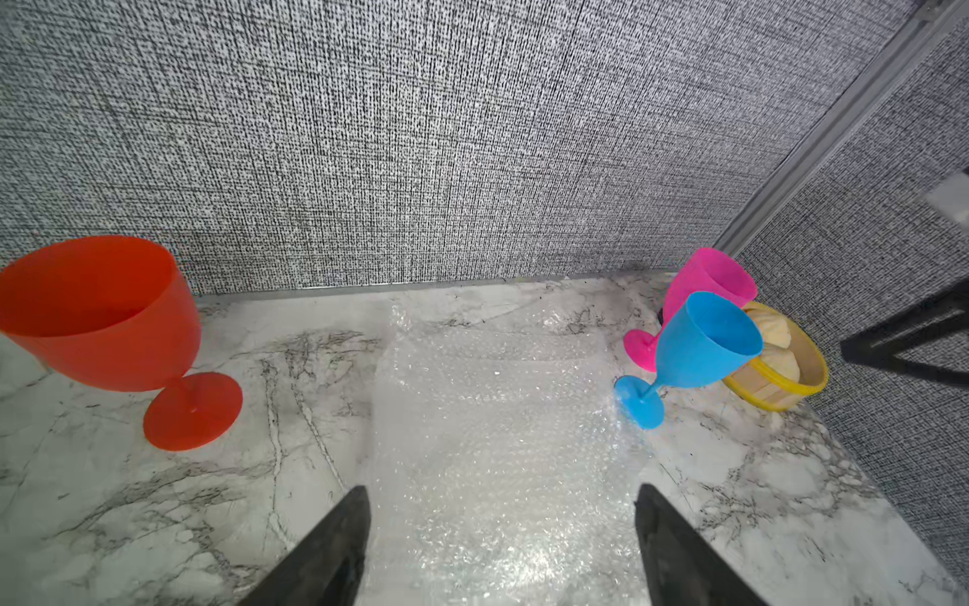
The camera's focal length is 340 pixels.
Operator: What's the fingertip-to-target distance if the target is the red goblet at <104, 314> in millimetres?
Robot: 313
Operator: How far forward, along the gripper's axis, is the pink goblet at <702, 278> from the tips of the jaws in millimetres?
Robot: 309
Operator: How far is the pink goblet at <702, 278> laterally from where the fingertips are in millimetres?
Robot: right by 243
